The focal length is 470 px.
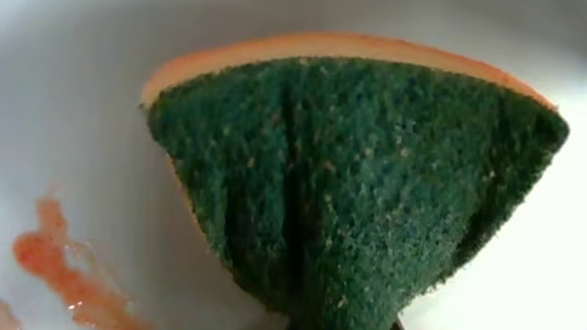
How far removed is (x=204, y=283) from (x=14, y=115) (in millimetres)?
52

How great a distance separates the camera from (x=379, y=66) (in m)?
0.070

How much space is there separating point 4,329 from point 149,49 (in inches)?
2.46

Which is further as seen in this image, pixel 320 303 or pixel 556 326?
pixel 556 326

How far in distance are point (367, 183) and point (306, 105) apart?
0.015 m

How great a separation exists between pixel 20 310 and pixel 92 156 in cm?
3.3

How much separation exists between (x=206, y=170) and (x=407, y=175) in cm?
3.1

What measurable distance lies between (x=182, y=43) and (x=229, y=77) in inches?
1.51

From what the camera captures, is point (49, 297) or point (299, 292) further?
point (49, 297)

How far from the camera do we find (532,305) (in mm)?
116

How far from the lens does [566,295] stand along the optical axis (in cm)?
11.7

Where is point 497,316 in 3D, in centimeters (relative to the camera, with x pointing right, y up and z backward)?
(5.2, -3.9, -11.5)

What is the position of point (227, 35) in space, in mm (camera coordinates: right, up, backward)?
(-15, 29, -106)

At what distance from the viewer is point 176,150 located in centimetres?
7.5

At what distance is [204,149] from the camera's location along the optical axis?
0.073m

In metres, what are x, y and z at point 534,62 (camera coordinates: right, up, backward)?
(0.063, 0.027, -0.114)

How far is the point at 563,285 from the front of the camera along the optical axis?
0.384 ft

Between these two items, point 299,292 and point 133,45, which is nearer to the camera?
point 299,292

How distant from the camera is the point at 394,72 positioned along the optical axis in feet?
0.228

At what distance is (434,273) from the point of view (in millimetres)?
74

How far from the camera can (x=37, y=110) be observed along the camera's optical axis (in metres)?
0.101
